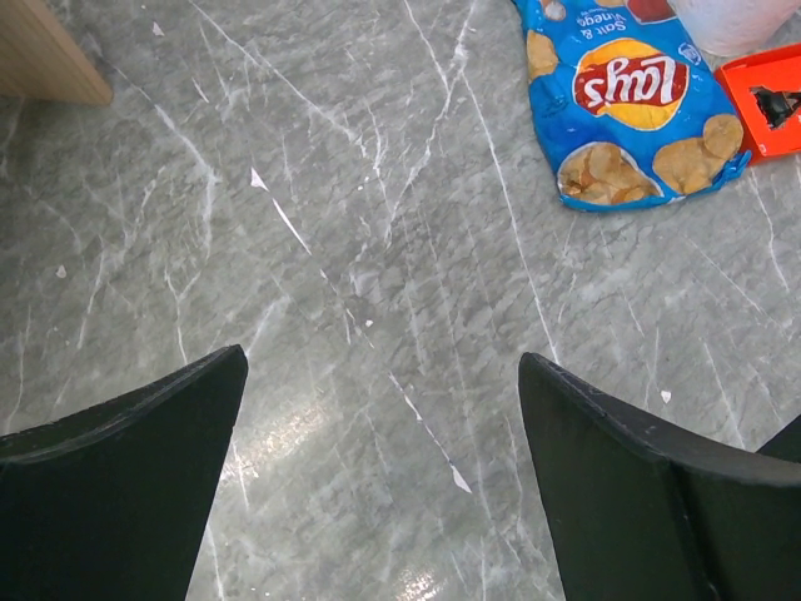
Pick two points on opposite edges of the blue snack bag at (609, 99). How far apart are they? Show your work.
True span ~ 16.4 cm
Edge pixels: (534, 111), (716, 83)
Apparent span = sqrt((716 - 534)**2 + (111 - 83)**2) = 184 px
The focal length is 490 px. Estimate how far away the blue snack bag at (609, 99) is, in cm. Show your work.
Depth = focal length * true span / apparent span = 490 * 16.4 / 184 = 43.7 cm
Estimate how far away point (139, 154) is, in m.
0.43
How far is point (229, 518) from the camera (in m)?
0.35
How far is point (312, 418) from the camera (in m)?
0.38
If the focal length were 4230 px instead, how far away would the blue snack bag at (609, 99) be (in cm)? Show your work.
Depth = focal length * true span / apparent span = 4230 * 16.4 / 184 = 377.0 cm
